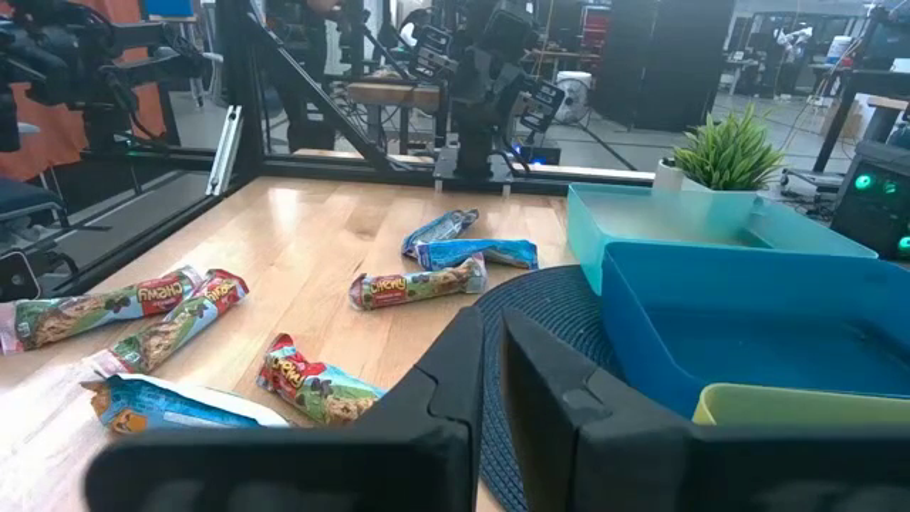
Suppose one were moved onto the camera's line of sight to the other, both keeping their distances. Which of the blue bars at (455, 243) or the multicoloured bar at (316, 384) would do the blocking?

the multicoloured bar

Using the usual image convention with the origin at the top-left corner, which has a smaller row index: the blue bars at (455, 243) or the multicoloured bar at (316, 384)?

the blue bars

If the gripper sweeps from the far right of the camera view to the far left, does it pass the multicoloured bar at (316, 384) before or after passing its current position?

after

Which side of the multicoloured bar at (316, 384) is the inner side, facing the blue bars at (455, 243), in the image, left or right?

right

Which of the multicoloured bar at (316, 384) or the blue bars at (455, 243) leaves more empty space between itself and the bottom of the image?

the blue bars

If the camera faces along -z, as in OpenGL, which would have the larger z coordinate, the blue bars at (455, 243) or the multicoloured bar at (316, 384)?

the multicoloured bar

